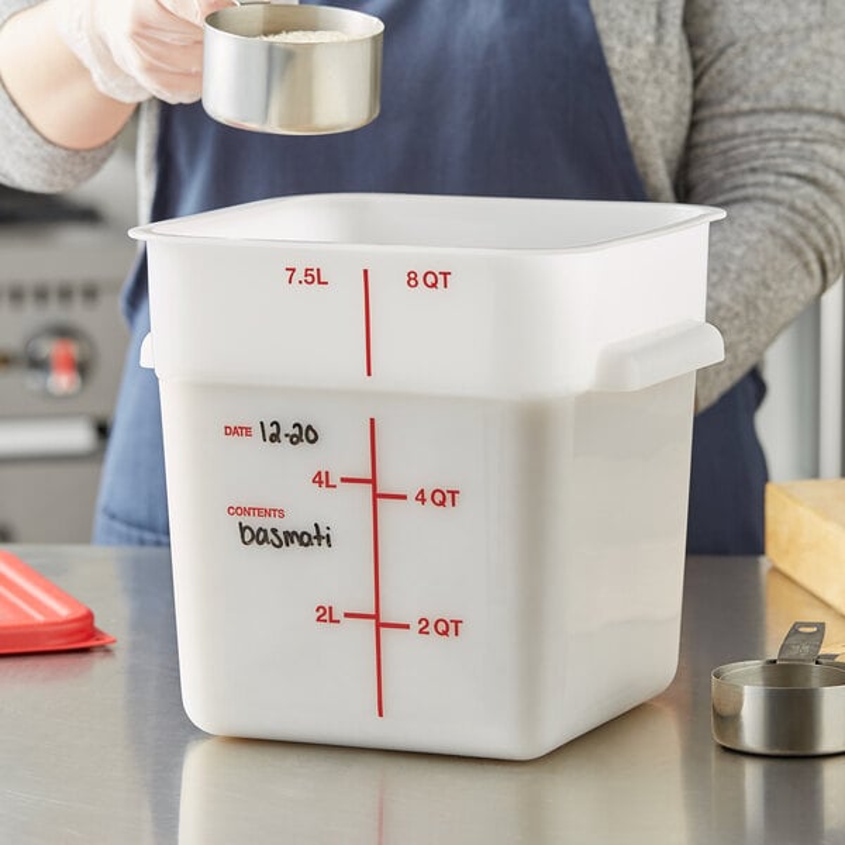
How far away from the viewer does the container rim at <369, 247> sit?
Approximately 114.4 centimetres.
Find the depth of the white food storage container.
Approximately 116.3 centimetres.
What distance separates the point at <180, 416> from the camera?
Approximately 120.2 centimetres.
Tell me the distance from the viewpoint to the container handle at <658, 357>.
Approximately 118.4 centimetres.
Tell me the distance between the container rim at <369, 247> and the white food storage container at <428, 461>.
Approximately 9.8 centimetres.
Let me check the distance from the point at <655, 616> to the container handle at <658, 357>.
Approximately 14.3 centimetres.
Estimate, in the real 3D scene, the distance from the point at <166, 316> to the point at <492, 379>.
Approximately 15.6 centimetres.
